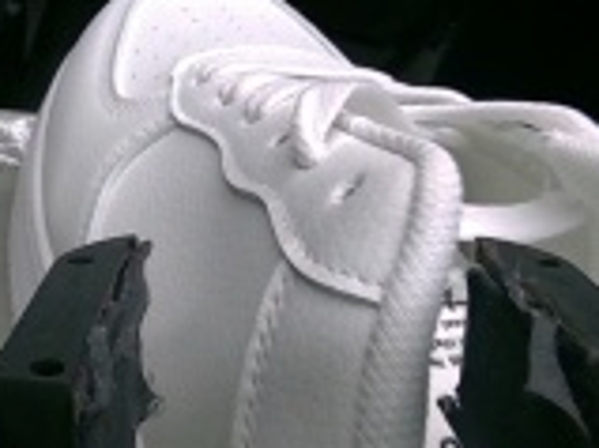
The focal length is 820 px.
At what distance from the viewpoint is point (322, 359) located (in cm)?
11.0

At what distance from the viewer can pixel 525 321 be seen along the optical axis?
9.3 centimetres

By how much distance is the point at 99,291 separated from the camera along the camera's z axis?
0.301 ft

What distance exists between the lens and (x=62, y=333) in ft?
0.27

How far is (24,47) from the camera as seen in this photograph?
97.7 centimetres

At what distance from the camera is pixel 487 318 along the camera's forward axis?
0.344ft

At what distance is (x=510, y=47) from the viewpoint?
1444 mm

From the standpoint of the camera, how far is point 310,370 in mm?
111

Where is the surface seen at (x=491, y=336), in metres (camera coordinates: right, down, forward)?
(0.024, 0.014, 0.103)

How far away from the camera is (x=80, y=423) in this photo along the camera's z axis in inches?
3.00

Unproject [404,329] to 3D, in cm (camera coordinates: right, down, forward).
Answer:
(1.2, 1.2, 9.6)

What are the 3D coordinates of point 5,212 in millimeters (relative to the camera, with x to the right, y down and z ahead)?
(-83, -3, 225)
